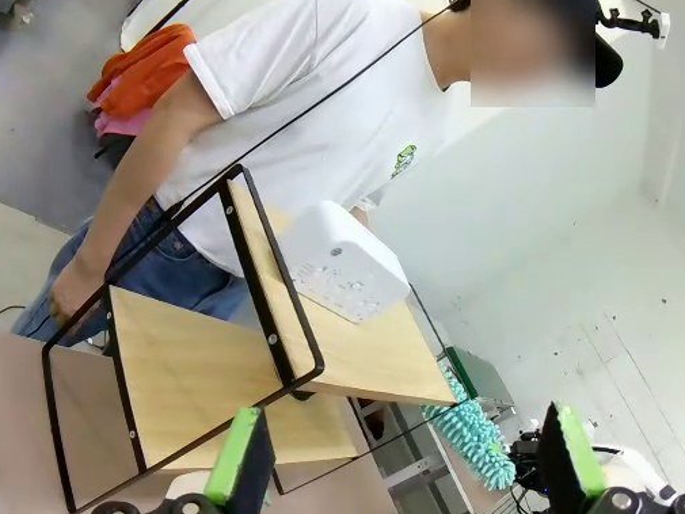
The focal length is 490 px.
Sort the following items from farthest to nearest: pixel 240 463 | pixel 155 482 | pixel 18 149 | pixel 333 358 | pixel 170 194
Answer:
pixel 18 149 → pixel 170 194 → pixel 155 482 → pixel 333 358 → pixel 240 463

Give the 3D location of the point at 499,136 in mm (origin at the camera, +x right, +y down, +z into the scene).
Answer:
(765, -600, 2286)

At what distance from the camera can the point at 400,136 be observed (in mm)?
731

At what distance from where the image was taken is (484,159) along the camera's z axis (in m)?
2.391

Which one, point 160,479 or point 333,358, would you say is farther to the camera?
point 160,479

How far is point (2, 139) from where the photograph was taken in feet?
5.789

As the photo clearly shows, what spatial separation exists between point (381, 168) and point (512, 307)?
9.479 feet

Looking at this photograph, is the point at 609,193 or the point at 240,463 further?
the point at 609,193

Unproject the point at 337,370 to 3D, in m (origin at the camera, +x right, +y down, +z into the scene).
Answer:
(-0.005, 0.093, 0.396)

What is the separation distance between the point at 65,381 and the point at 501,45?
2.398ft

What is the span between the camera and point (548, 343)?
124.31 inches

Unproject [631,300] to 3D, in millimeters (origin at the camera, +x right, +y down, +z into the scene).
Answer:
(1945, 281, 2917)

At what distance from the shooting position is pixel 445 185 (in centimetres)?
246.9

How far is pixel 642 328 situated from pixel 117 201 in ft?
10.629

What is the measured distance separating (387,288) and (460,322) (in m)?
3.230

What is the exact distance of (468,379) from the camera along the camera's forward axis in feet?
6.757

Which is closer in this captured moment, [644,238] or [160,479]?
[160,479]

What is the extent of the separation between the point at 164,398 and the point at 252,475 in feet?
1.269

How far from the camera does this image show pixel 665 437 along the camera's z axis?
8.367 ft

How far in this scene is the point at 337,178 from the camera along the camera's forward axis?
72.9cm

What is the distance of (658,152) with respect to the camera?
8.274ft

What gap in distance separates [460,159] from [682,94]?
1.227 m

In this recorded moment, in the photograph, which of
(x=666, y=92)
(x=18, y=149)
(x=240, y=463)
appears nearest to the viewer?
(x=240, y=463)
